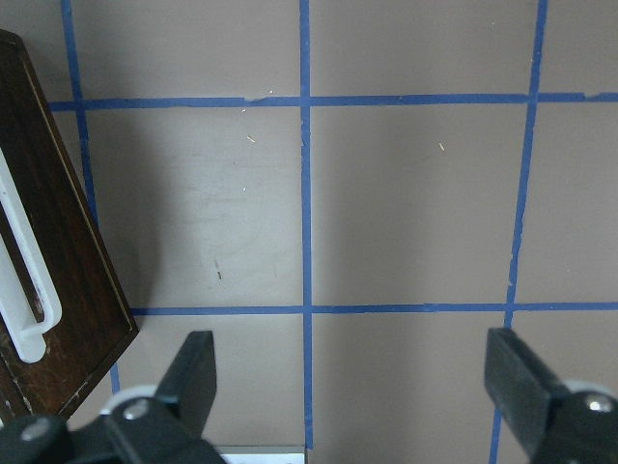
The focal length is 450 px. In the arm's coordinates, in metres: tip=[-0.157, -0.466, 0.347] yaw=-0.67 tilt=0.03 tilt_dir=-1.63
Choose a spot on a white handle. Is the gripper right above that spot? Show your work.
White handle: pixel (26, 333)
Where the gripper would land: (329, 193)
Error right in the image ≈ -0.238 m
Error up in the image ≈ -0.078 m
Image right, in the arm's axes = (cos(yaw), sin(yaw)) = (cos(-0.67), sin(-0.67)) = (0.784, -0.621)
Image up, in the arm's axes = (-sin(yaw), cos(yaw)) = (0.621, 0.784)
Move = error right × image right + error up × image up = -0.238 × (0.784, -0.621) + (-0.078) × (0.621, 0.784) = (-0.235, 0.087) m
New position = tip + move = (-0.157, -0.466) + (-0.235, 0.087) = (-0.392, -0.379) m
Length of the move = √((-0.235)² + 0.087²) = 0.251 m
Lined up (within 0.02 m)? 0.251 ≥ 0.02, so no
